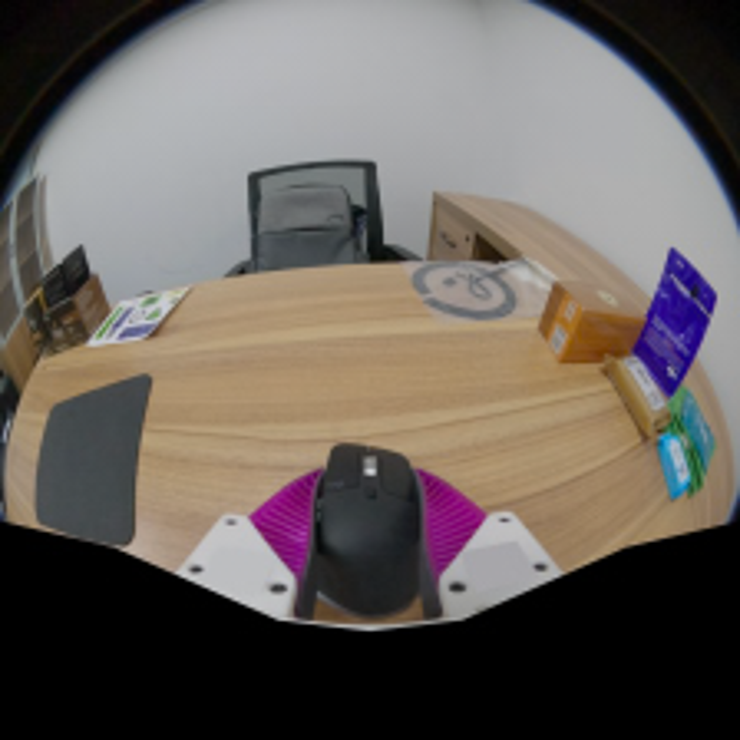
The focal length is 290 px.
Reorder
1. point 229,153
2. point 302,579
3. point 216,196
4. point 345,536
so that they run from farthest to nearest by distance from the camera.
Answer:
1. point 216,196
2. point 229,153
3. point 345,536
4. point 302,579

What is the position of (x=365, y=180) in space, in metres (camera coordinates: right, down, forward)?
(-0.017, -0.609, 0.790)

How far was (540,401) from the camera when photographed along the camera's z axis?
0.25m

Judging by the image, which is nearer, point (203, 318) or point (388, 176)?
point (203, 318)

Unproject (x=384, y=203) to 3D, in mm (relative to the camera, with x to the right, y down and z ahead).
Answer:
(76, -872, 1345)

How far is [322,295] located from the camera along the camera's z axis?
0.38 meters

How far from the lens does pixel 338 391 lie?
0.846 ft

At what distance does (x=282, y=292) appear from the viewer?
38.6 cm

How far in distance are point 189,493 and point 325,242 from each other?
0.71 m

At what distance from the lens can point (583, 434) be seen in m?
0.22

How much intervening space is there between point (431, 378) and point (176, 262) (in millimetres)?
1776

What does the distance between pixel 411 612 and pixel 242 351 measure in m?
0.29

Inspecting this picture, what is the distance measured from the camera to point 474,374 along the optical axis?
0.27 meters

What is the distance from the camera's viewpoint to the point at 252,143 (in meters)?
1.00

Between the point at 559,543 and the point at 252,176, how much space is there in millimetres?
1078

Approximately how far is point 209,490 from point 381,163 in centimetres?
152.1

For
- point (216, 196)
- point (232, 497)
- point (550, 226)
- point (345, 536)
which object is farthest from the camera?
point (216, 196)

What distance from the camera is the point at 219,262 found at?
144.1 centimetres

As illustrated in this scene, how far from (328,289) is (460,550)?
36.4cm

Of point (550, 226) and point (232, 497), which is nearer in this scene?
point (232, 497)

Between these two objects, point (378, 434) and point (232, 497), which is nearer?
point (232, 497)

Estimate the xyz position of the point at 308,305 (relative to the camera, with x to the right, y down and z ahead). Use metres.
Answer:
(-0.079, -0.081, 0.361)

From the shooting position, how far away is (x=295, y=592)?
0.06 m
